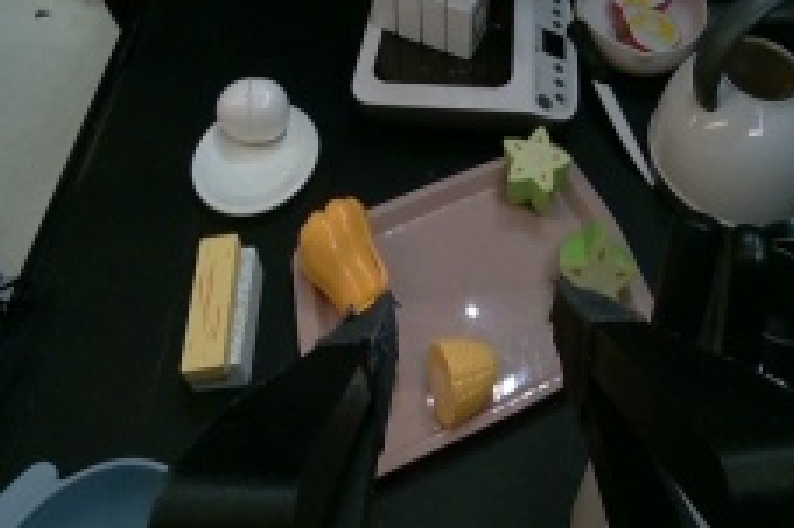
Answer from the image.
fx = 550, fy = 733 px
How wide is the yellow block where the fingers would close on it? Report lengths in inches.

~1.1 in

